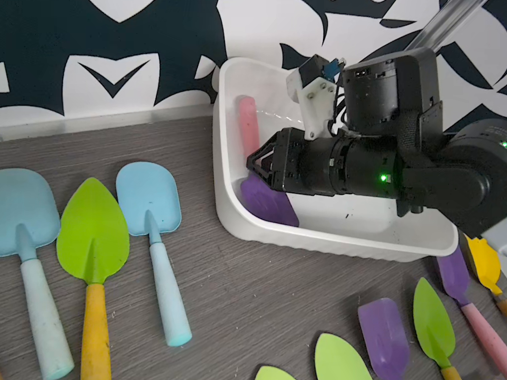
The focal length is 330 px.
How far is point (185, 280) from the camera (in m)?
0.375
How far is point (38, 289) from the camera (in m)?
0.302
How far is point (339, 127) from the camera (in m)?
0.344
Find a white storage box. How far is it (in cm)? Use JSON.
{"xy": [348, 224], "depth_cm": 49.9}
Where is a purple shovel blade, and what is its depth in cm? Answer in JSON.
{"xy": [382, 326], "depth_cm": 41.9}
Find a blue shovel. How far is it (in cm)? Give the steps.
Location: (149, 201)
Edge pixels: (141, 162), (176, 346)
Size in pixels = sqrt((176 - 141)**2 + (346 - 162)**2) = 187 px
Actual size ~ 20.2 cm
Distance = focal length * actual size / size in pixels = 330 * 20.2 / 187 = 35.6 cm
